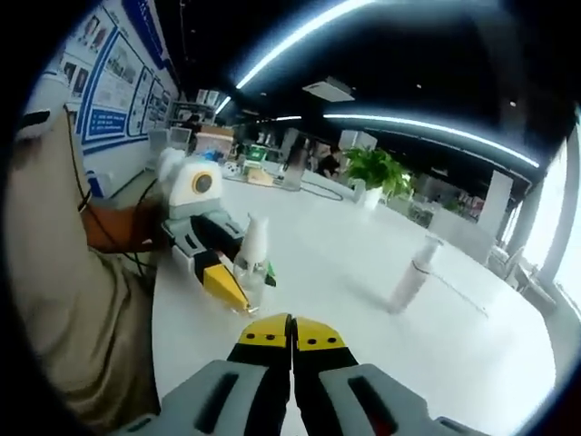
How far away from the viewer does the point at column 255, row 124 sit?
5114 mm.

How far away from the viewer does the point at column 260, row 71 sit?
3256 mm.

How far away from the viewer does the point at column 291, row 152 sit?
795 mm.

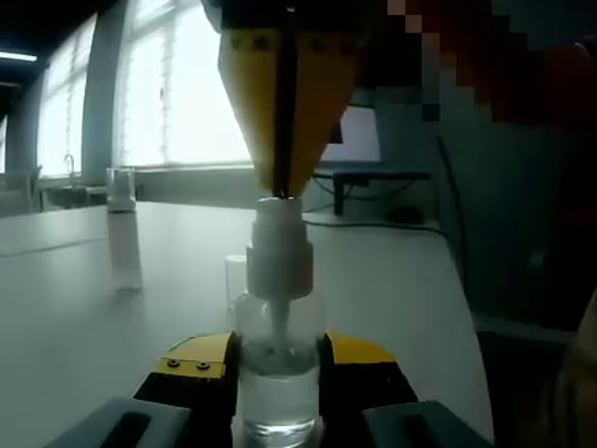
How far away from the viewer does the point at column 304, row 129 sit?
94 mm.

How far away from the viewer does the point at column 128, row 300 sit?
231 mm.

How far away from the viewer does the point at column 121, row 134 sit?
1935 mm.

